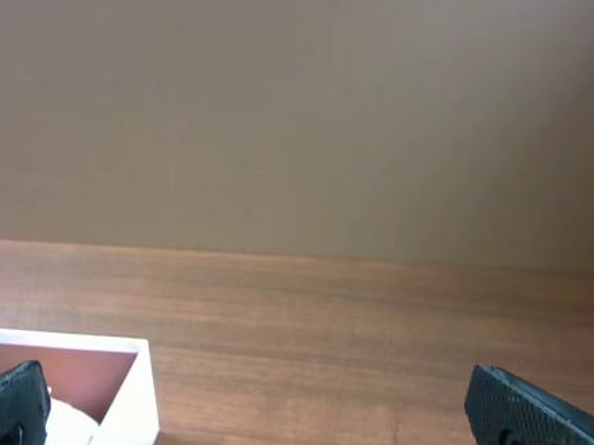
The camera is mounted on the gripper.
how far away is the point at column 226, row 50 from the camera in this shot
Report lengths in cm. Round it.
56 cm.

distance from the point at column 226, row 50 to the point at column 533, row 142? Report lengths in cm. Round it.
41 cm.

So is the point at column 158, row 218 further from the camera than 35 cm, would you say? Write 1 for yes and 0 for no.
1

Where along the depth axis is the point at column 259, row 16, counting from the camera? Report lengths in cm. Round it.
54 cm.

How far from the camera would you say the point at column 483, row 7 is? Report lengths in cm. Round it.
52 cm.

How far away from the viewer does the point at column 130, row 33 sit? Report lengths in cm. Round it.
55 cm.

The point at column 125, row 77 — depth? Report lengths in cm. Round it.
58 cm.

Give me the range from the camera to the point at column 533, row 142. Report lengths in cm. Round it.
58 cm.

